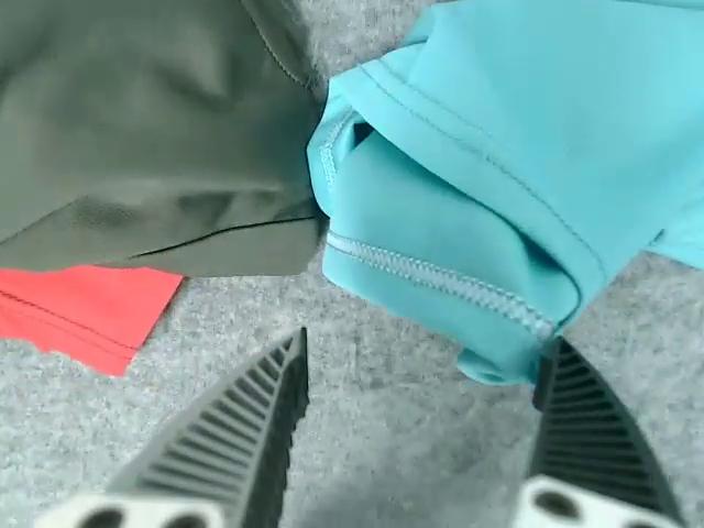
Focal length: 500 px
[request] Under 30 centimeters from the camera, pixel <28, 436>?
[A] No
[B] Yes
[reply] [B] Yes
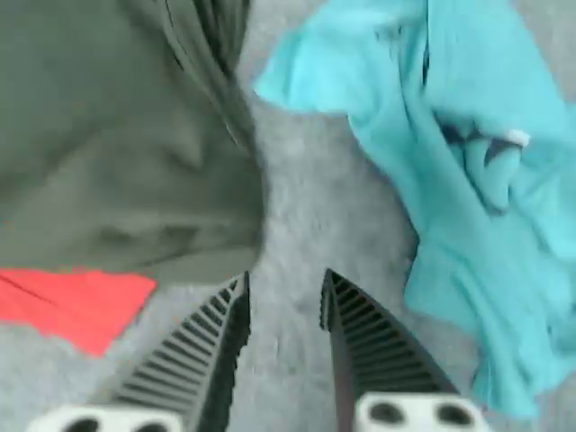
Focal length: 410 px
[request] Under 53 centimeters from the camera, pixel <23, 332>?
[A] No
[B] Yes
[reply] [B] Yes
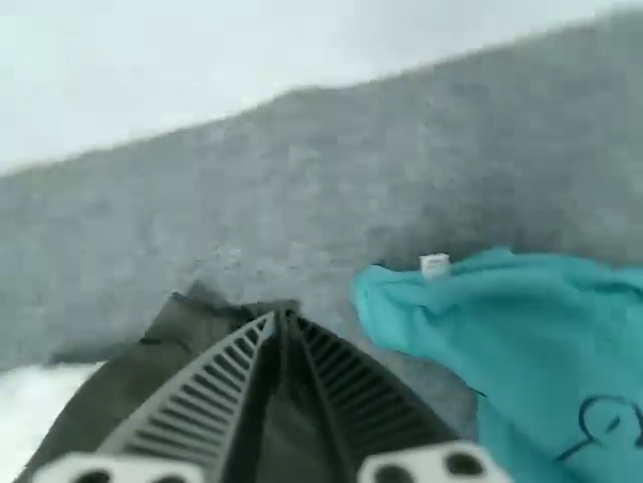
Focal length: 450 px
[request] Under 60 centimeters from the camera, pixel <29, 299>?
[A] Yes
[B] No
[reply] [A] Yes
